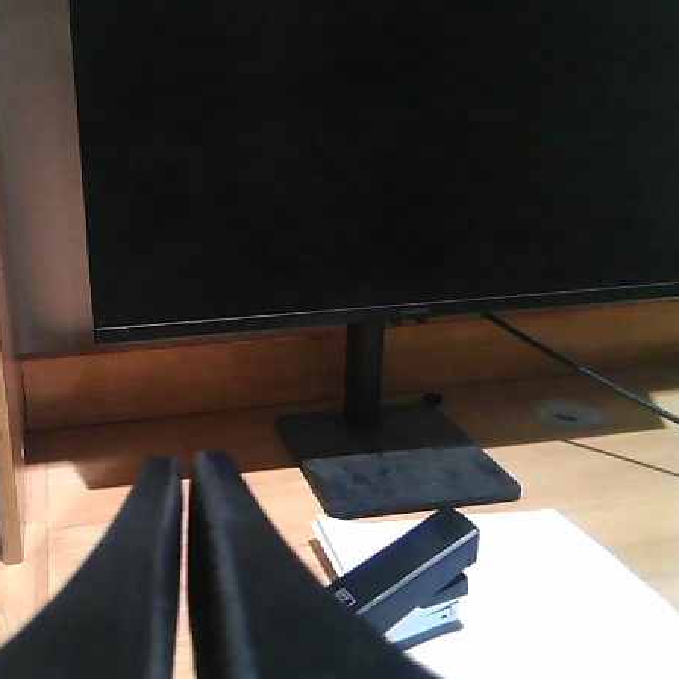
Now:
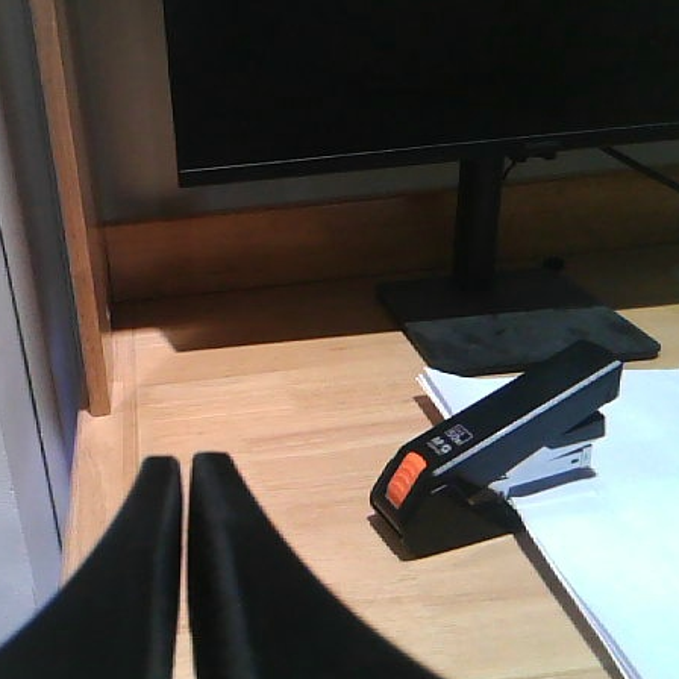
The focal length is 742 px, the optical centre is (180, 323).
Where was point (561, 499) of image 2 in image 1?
[434, 652]
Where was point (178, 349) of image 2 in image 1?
[91, 486]
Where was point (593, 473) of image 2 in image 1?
[460, 625]
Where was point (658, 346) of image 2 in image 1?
[520, 488]
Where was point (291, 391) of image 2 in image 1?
hidden
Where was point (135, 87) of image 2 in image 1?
[55, 232]
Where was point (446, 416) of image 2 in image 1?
[336, 565]
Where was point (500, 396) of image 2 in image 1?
[383, 558]
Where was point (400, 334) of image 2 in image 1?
[298, 471]
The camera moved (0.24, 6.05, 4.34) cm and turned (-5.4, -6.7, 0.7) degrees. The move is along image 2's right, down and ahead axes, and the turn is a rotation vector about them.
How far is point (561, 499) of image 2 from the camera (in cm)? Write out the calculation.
Same point in image 1: (434, 652)
Lens distortion: small
Corrected for the turn = (434, 652) rotated by (5.4, 6.7, -0.7) degrees = (528, 581)
Shift in y = 581 − 499 = 82 px
Pixels from centre = 581 − 323 = 258 px
Depth = (focal length × move down − pixels from centre × move ahead) / shift = (742 × 6.05 − 258 × 4.34) / 82 = (4489.1 − 1119.72) / 82 = 3369.38 / 82 = 41.1 cm
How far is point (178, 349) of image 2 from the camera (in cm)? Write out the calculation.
Same point in image 1: (91, 486)
Lens distortion: small
Corrected for the turn = (91, 486) rotated by (5.4, 6.7, -0.7) degrees = (180, 414)
Shift in y = 414 − 349 = 65 px
Pixels from centre = 414 − 323 = 91 px
Depth = (focal length × move down − pixels from centre × move ahead) / shift = (742 × 6.05 − 91 × 4.34) / 65 = (4489.1 − 394.94) / 65 = 4094.16 / 65 = 63.0 cm
